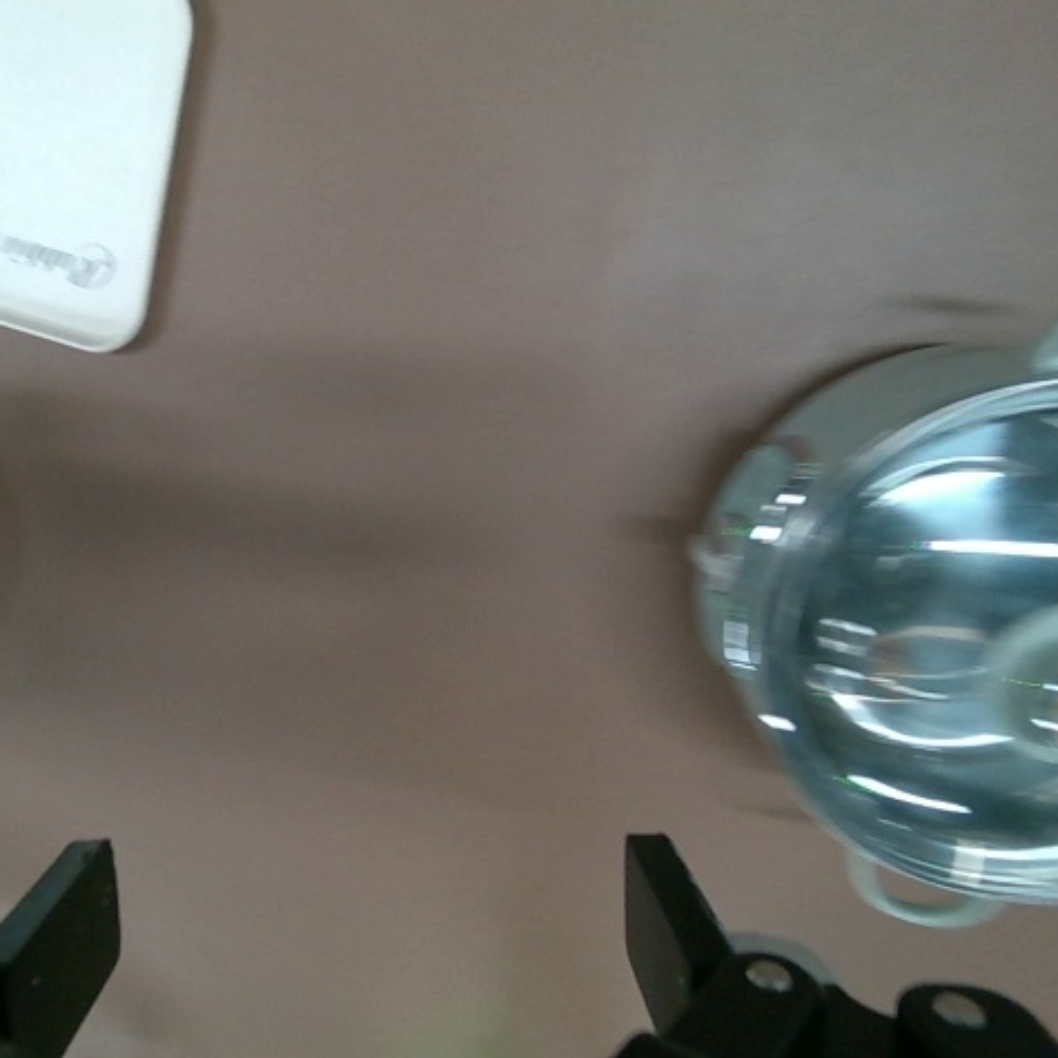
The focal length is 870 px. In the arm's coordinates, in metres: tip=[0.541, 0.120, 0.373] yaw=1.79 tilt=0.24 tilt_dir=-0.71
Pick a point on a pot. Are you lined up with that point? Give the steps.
Pot: pixel (958, 647)
Going straight down, the gripper lands at: (520, 483)
Error right in the image ~ 0.230 m
Error up in the image ~ -0.068 m
Image right, in the arm's axes = (cos(yaw), sin(yaw)) = (cos(1.79), sin(1.79)) = (-0.217, 0.976)
Image up, in the arm's axes = (-sin(yaw), cos(yaw)) = (-0.976, -0.217)
Move = error right * image right + error up * image up = 0.230 * (-0.217, 0.976) + (-0.068) * (-0.976, -0.217) = (0.016, 0.239) m
New position = tip + move = (0.541, 0.120) + (0.016, 0.239) = (0.557, 0.359) m
Distance to move = sqrt(0.016**2 + 0.239**2) = 0.240 m
Lined up (within 0.02 m)? 0.240 >= 0.02, so no
